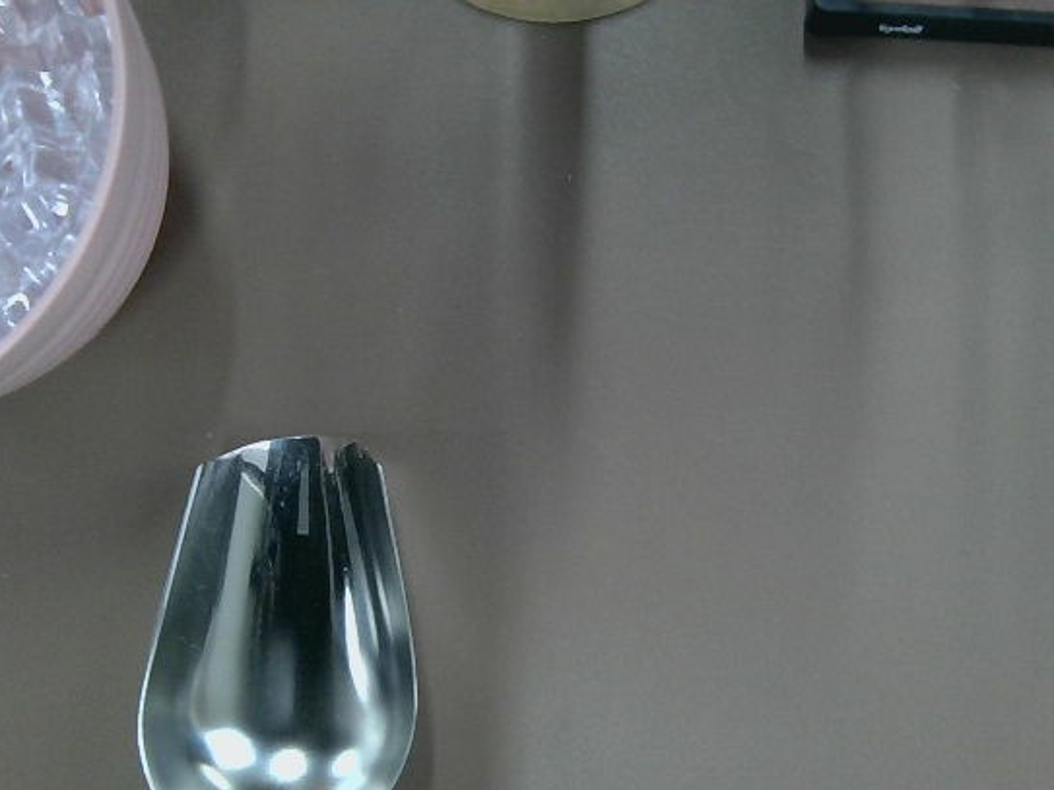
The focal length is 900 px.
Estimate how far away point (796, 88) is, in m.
0.346
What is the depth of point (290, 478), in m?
0.338
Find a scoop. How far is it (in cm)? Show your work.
Position in the image: (280, 658)
Endpoints: (149, 653), (416, 712)
Apparent span = √((416 − 149)² + (712 − 653)²) = 273 px
Actual span ≈ 9.7 cm
Depth = focal length × actual span / apparent span = 900 × 9.7 / 273 = 32.0 cm
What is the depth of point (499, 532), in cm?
34.7
